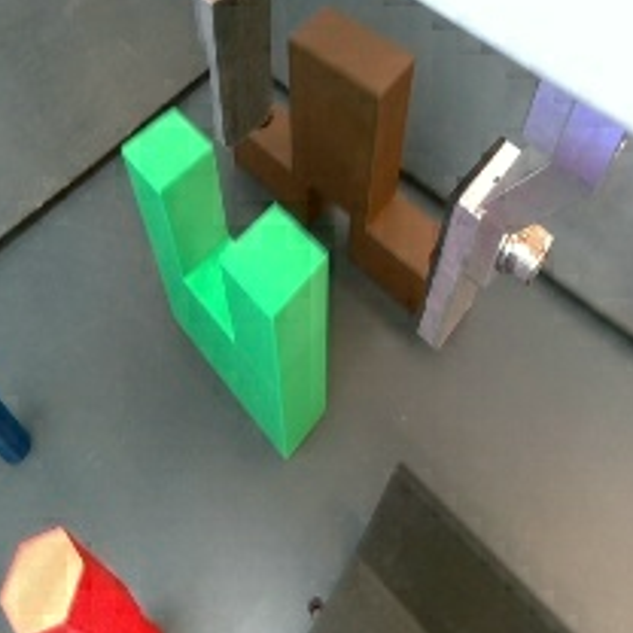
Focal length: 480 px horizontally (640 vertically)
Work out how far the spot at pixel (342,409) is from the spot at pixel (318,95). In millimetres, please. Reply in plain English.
The segment joining the spot at pixel (342,409) and the spot at pixel (318,95) has a length of 128 mm.
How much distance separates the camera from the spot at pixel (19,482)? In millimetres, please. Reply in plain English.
In this image, the depth of the spot at pixel (19,482) is roughly 245 mm.
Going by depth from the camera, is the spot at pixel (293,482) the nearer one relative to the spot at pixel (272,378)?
No.
